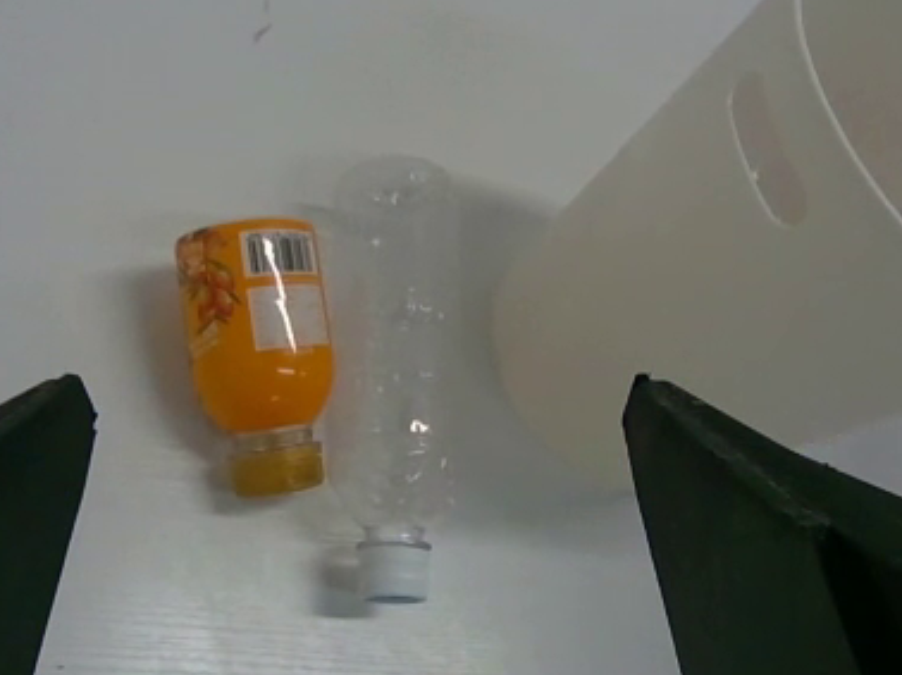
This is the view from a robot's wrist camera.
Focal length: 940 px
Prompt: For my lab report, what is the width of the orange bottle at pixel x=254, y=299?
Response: Roughly 5.9 centimeters

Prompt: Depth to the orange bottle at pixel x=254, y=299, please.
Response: Roughly 38.5 centimeters

